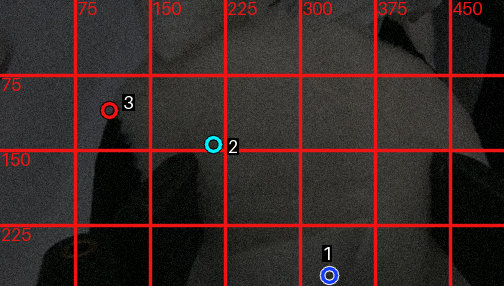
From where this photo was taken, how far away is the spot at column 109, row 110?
The z-distance from the camera to the spot at column 109, row 110 is 0.269 m.

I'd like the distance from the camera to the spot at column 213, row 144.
The camera is separated from the spot at column 213, row 144 by 0.092 m.

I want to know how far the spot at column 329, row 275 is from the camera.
The distance between the lens and the spot at column 329, row 275 is 0.082 m.

